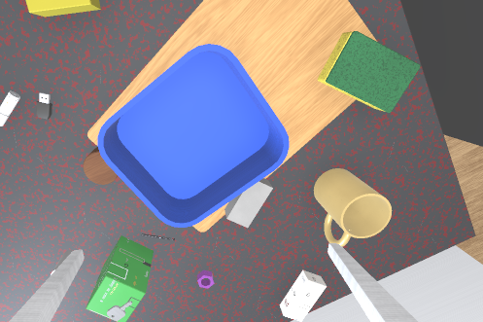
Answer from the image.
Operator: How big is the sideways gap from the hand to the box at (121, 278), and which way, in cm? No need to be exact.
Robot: Laterally, the box at (121, 278) lies away from the gripper tips by 11 cm to the left.
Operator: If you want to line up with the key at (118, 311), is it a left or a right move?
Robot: To center on the key at (118, 311), the arm must translate left.
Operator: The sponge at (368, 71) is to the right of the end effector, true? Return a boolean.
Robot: true
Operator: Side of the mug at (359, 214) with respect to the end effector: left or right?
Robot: Relative to the end effector, the mug at (359, 214) falls on the right.
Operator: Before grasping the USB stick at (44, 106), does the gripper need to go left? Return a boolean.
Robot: true
